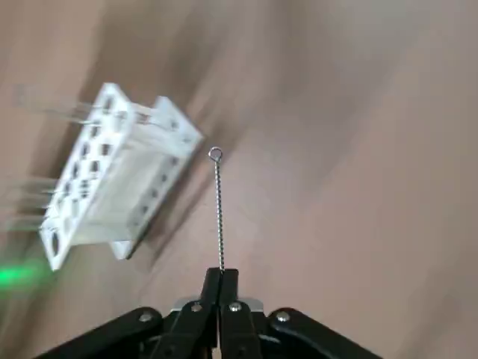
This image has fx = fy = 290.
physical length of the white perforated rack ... 22 cm
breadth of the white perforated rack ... 12 cm
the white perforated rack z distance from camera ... 32 cm
